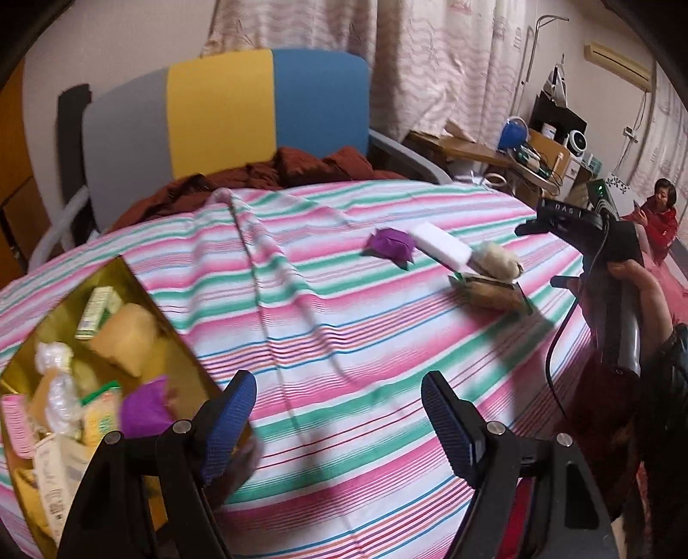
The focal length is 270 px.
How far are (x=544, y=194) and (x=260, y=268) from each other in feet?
7.25

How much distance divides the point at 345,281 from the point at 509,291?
0.22m

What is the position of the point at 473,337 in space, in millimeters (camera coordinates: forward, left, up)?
(269, -154, -43)

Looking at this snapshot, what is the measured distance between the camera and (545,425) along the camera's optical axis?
7.49 inches

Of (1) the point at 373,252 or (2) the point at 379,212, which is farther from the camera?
(2) the point at 379,212

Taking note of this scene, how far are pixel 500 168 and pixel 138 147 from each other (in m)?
1.56

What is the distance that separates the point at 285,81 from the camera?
2.219ft

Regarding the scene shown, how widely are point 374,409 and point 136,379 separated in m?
0.23

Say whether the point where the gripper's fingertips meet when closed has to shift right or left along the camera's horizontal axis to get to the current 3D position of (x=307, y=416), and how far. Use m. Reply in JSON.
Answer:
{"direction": "left", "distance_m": 0.024}

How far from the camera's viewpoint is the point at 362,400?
8.24 inches

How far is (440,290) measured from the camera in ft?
1.05

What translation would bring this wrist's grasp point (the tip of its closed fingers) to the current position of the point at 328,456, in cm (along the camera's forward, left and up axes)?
(4.3, 0.7, -8.2)

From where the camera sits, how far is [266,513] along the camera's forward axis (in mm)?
139

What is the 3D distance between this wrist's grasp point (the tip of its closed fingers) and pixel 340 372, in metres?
0.10

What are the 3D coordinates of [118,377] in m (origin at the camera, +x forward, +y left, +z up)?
(0.190, 0.222, -0.078)

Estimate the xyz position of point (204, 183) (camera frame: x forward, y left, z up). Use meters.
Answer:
(0.563, 0.340, 0.297)

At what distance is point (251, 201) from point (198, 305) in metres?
0.23

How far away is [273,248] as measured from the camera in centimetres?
31.3

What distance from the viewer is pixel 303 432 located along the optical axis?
185mm

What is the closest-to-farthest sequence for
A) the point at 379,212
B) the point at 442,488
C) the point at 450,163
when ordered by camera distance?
the point at 442,488, the point at 379,212, the point at 450,163

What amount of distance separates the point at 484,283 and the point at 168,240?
45.9 cm

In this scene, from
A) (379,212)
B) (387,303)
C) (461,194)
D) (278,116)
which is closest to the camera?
(387,303)

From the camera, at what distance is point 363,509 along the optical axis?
0.15 meters

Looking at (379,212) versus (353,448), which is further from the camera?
(379,212)

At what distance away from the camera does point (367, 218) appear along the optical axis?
0.41m

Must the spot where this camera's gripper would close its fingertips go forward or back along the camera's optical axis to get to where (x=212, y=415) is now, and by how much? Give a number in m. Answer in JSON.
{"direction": "back", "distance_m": 0.052}

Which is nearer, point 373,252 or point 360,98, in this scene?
point 373,252
